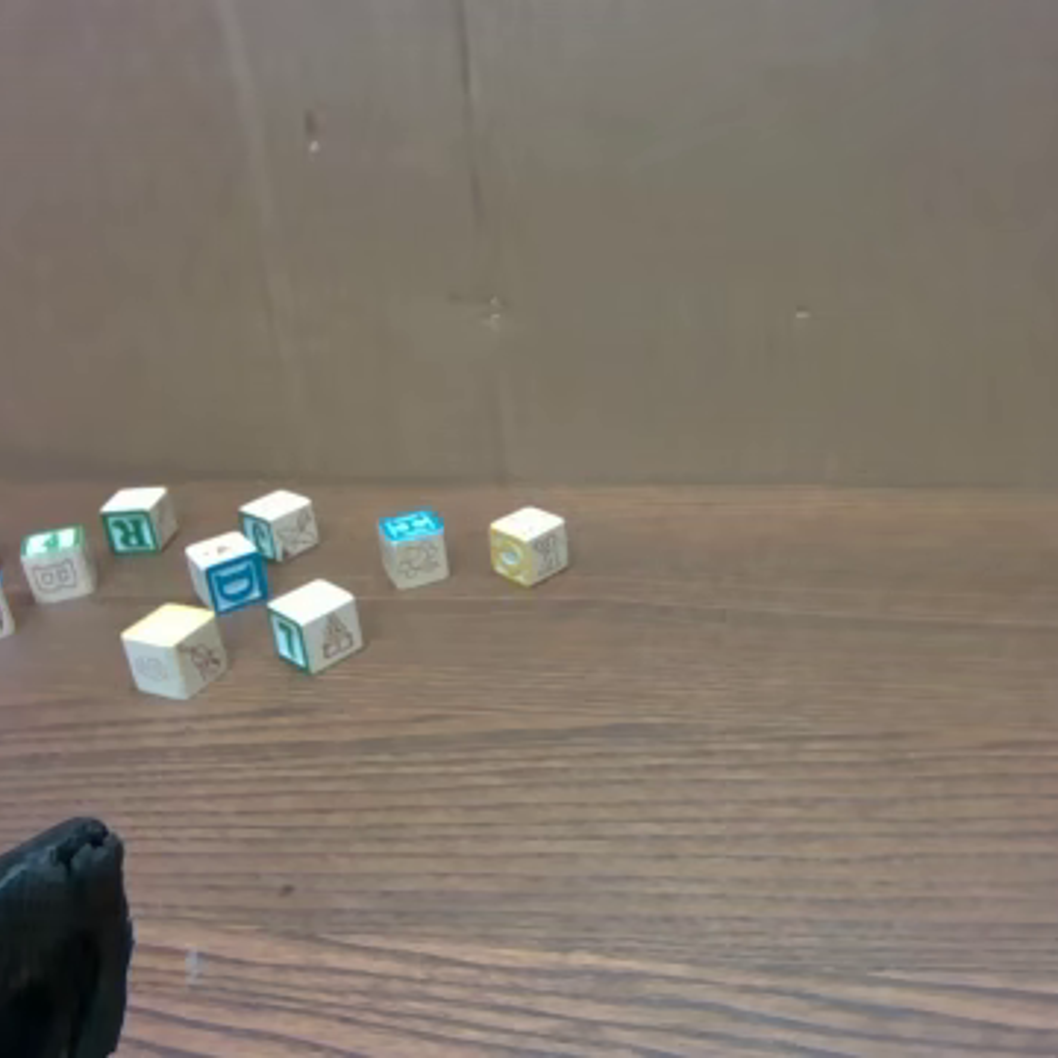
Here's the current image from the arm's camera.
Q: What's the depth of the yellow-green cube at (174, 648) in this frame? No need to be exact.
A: I'd estimate 17 inches.
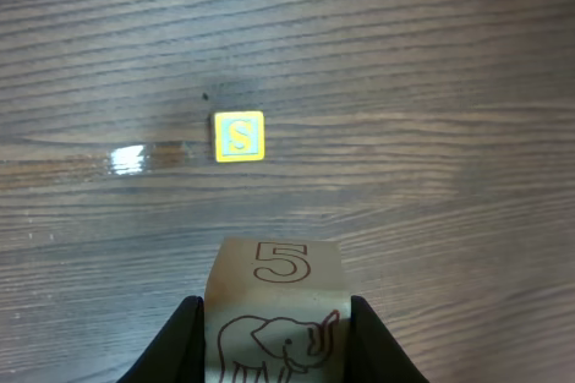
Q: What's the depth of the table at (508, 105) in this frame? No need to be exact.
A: I'd estimate 12 inches.
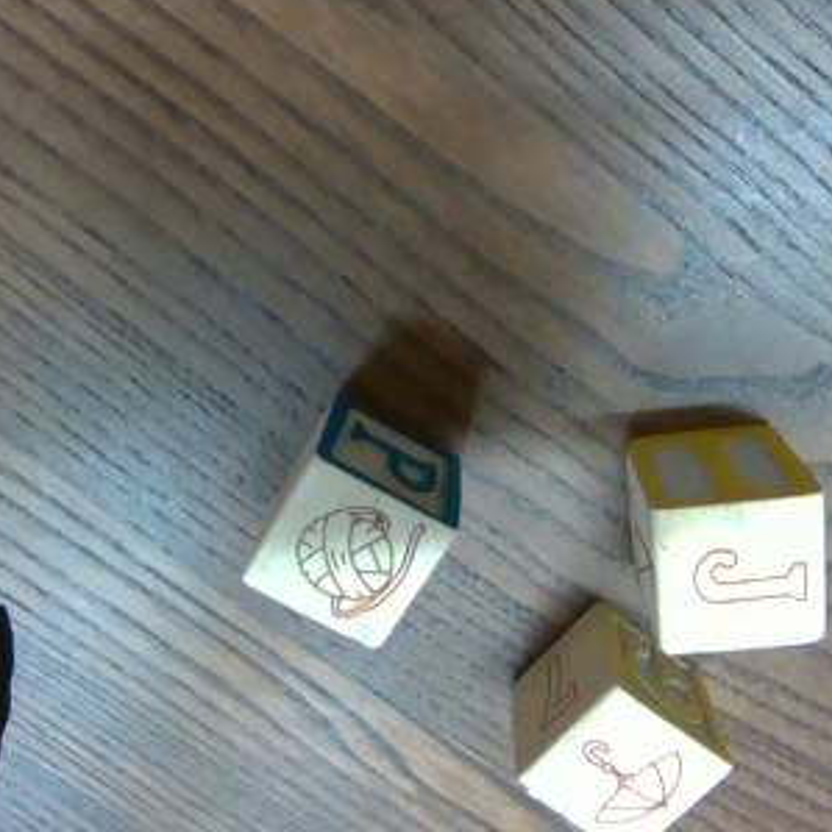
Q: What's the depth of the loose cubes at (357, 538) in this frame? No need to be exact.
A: I'd estimate 6 inches.
